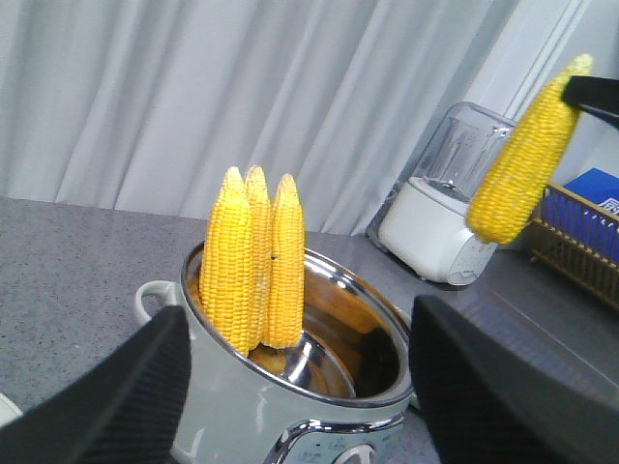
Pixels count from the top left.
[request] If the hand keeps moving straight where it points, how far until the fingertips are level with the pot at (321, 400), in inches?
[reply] 6.6 in.
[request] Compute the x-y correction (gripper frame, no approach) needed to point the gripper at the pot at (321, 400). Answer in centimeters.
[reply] 1.9 cm to the right and 18.0 cm down.
